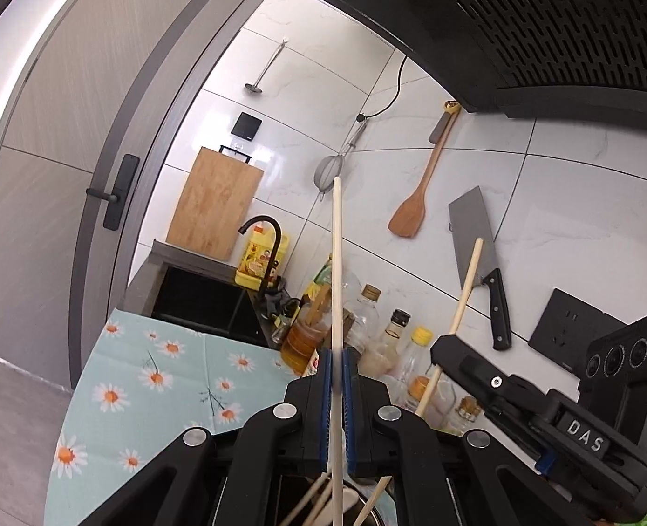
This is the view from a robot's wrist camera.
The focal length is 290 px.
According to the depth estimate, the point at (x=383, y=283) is 0.625 meters from the camera.
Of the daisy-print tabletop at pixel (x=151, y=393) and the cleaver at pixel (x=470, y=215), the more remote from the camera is the cleaver.
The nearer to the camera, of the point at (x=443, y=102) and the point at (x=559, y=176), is the point at (x=559, y=176).
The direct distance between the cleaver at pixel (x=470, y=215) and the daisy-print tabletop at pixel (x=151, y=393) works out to 0.604 meters.
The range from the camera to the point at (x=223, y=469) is 0.058 meters.
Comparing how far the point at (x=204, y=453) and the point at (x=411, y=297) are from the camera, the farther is the point at (x=411, y=297).
